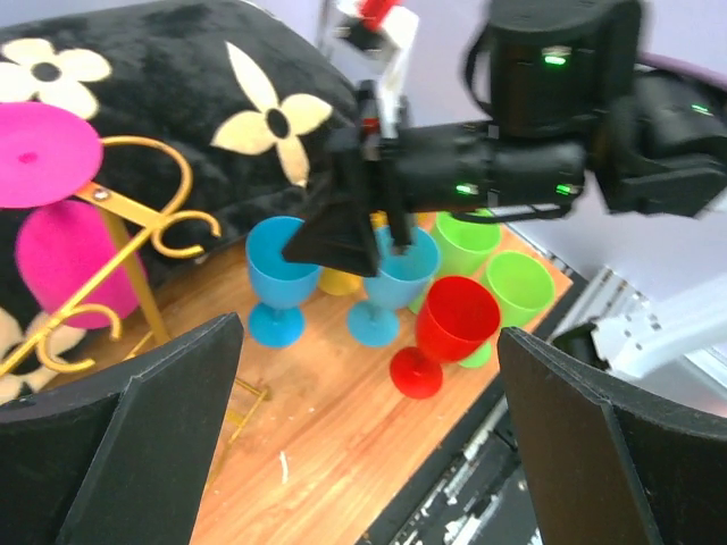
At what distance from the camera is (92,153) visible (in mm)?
254

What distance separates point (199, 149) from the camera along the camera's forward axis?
0.473 m

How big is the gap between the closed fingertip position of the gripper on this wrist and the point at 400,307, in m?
0.378

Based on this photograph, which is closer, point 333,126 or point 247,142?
point 247,142

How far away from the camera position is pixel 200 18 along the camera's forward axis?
512 millimetres

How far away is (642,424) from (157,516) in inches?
3.83

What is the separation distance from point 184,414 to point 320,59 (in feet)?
1.931

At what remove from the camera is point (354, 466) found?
512mm

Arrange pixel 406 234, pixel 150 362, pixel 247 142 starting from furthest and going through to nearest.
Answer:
pixel 247 142 → pixel 406 234 → pixel 150 362

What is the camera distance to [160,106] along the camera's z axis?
0.441 meters

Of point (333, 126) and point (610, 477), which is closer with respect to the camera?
point (610, 477)

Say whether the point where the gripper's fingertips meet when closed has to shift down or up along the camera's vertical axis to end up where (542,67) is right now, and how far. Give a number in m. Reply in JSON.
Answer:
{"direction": "up", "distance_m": 0.115}

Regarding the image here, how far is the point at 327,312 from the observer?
620 millimetres

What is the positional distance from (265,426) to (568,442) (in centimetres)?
47.1

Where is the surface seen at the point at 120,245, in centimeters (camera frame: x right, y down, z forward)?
(-15.7, -1.9, 27.8)

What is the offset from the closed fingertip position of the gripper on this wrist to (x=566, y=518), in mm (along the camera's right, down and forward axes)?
(44, 35, -53)

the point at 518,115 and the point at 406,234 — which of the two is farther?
the point at 406,234

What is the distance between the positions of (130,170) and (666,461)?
1.541 feet

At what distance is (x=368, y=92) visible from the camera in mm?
284

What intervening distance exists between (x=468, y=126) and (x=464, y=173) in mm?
31

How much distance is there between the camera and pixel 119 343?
528mm

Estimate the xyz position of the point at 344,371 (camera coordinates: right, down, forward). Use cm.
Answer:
(-3.3, 12.3, 57.5)

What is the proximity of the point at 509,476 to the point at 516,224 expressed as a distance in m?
0.497

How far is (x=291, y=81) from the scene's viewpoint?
0.537m

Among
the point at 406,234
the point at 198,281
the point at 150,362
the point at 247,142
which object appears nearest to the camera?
the point at 150,362

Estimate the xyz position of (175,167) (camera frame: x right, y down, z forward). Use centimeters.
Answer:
(-20.0, -11.2, 45.2)

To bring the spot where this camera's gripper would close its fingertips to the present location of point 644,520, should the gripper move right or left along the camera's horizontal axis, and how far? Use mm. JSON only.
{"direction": "right", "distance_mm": 44}
